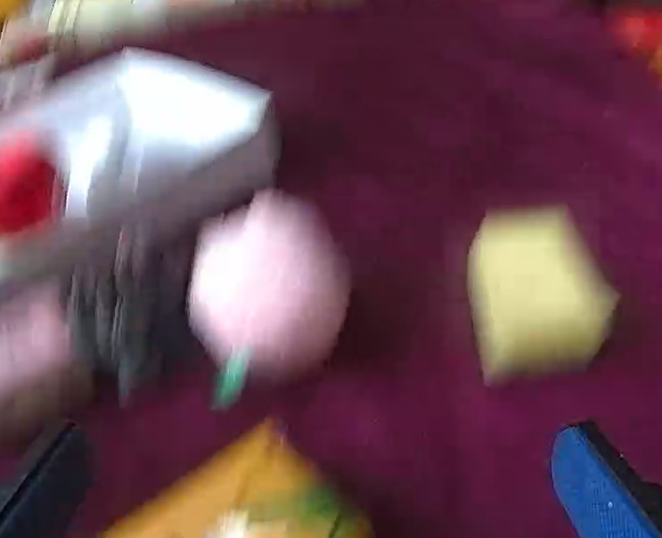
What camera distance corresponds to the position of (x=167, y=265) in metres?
0.221

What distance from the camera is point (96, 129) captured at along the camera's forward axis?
0.442 meters

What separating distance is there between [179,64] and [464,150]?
0.363 meters

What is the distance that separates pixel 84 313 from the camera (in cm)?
20.6

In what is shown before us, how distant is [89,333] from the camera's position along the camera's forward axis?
0.673 ft

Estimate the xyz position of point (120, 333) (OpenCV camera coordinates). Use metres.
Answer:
(-0.083, 0.026, 0.204)

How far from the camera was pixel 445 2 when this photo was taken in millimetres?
567

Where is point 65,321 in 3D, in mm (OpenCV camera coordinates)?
(-113, 23, 213)

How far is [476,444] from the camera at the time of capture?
172 millimetres

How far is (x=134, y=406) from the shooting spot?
207mm

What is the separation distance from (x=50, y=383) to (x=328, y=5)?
56.6 cm

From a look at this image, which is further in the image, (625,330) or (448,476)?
(625,330)

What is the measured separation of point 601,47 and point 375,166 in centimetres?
27.5

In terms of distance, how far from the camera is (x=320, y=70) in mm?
452

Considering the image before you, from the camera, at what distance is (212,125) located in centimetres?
36.7

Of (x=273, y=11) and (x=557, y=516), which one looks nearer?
(x=557, y=516)

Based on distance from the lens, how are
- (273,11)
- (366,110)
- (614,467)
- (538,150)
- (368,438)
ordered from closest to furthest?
1. (614,467)
2. (368,438)
3. (538,150)
4. (366,110)
5. (273,11)

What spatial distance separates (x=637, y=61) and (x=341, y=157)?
0.279 metres

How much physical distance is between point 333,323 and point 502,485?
83 mm

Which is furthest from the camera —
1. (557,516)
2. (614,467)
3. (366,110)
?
(366,110)

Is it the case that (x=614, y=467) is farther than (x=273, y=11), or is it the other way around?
(x=273, y=11)

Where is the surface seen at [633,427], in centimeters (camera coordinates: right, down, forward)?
(10.4, 5.5, 16.2)

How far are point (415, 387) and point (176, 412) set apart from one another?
92 millimetres
